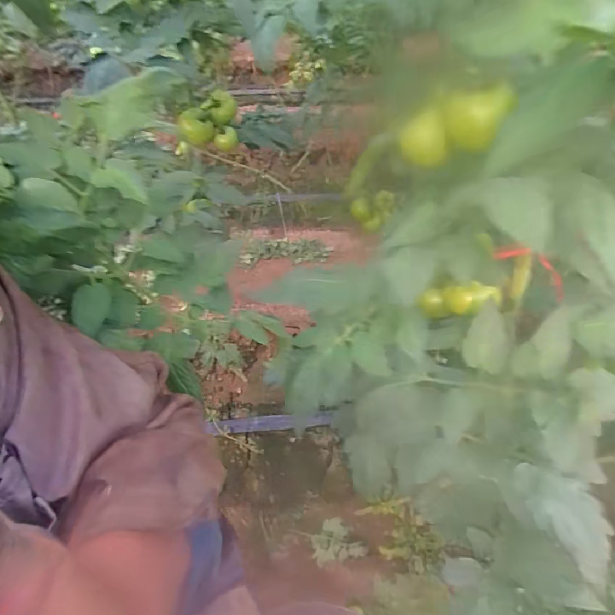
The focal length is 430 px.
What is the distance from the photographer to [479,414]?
1.526 ft

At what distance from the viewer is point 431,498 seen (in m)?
0.556

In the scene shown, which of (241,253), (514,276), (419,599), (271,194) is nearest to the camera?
(514,276)

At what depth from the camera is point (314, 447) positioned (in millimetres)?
1582

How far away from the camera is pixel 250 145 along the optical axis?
1042mm

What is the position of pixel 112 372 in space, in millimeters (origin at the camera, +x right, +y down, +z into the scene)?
(-139, 46, 302)

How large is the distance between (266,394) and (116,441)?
1.435 meters

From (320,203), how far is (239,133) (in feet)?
4.504

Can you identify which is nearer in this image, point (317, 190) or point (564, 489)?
point (564, 489)

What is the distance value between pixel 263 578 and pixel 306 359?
1.119 meters

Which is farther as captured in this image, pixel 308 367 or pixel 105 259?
pixel 308 367

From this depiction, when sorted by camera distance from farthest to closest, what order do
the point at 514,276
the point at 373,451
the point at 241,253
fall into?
the point at 241,253 > the point at 373,451 > the point at 514,276

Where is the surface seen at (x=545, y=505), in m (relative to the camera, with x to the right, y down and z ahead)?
(0.211, 0.176, 0.378)

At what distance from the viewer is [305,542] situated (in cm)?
135.2

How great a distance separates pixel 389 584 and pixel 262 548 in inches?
15.58

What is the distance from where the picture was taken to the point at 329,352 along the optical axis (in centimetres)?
44.9

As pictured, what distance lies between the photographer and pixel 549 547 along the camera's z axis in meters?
0.378

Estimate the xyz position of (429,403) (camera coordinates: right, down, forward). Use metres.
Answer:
(0.137, 0.108, 0.479)

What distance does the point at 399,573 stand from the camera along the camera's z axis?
1.247 m

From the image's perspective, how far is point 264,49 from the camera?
69.9 centimetres

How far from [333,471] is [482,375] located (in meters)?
1.156

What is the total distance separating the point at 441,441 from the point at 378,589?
98.3cm

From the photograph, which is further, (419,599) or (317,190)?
(317,190)
